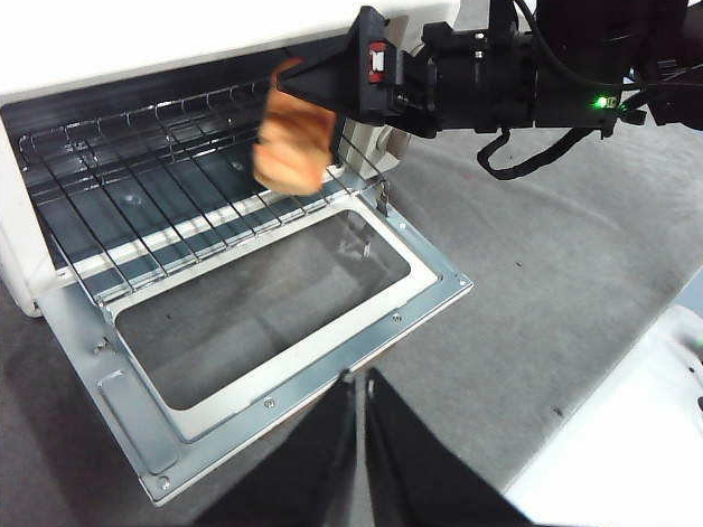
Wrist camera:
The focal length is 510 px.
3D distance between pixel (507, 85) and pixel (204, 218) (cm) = 24.6
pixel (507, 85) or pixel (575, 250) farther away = pixel (575, 250)
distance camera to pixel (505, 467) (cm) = 39.2
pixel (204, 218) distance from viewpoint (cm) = 40.9
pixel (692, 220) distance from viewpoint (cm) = 65.5
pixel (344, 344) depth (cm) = 38.2
